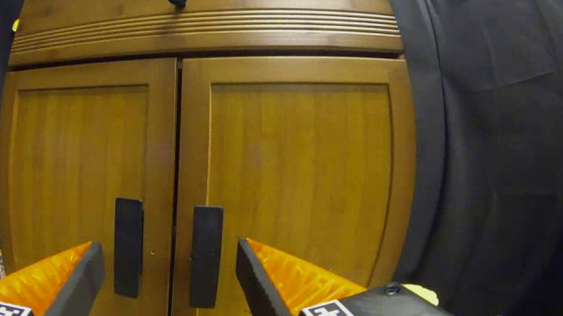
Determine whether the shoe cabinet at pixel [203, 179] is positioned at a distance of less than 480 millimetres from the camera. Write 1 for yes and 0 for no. 1
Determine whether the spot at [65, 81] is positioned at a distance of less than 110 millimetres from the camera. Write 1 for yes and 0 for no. 0
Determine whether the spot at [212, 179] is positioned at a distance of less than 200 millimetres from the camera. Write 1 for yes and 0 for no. 0
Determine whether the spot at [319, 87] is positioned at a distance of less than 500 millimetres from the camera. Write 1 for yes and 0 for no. 1
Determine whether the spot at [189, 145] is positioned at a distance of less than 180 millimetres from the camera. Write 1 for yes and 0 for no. 0
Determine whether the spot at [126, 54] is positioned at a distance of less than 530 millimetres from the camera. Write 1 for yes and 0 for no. 1
